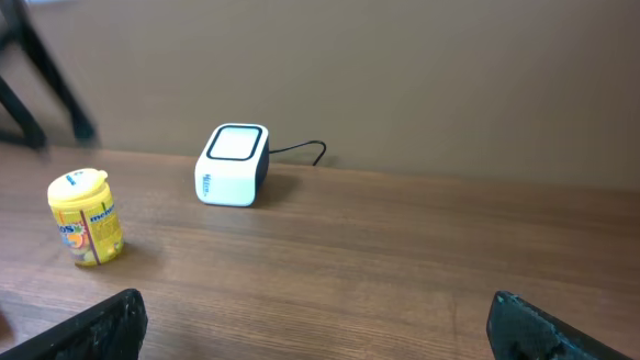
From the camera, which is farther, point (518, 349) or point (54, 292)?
point (54, 292)

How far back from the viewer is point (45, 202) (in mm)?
526

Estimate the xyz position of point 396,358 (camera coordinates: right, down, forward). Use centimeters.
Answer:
(6.4, 14.8, 29.7)

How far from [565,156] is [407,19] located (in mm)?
342

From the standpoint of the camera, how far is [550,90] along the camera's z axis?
0.542m

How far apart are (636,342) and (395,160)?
15.56 inches

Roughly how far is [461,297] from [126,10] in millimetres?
680

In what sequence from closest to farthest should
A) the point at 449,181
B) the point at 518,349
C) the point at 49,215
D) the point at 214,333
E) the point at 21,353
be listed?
the point at 21,353 < the point at 518,349 < the point at 214,333 < the point at 49,215 < the point at 449,181

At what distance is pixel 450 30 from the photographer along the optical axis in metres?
0.531

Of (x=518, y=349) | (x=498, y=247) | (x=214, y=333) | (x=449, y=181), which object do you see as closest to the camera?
(x=518, y=349)

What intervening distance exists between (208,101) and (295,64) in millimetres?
184

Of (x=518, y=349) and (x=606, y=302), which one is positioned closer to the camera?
(x=518, y=349)

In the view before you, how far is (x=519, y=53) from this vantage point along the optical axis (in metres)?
0.527

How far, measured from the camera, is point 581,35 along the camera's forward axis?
1.651 feet

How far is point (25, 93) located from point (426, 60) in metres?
0.789

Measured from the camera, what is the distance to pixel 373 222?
488 millimetres

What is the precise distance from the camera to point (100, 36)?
25.12 inches

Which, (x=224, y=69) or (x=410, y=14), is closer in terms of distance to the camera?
(x=410, y=14)

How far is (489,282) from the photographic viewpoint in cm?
38.2

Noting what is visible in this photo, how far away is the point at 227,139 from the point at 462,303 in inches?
15.32

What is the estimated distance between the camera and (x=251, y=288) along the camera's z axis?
1.213ft

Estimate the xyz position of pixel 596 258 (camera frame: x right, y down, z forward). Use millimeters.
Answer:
(327, 93, 420)

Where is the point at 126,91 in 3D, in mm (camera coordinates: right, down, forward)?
(-372, -170, 676)
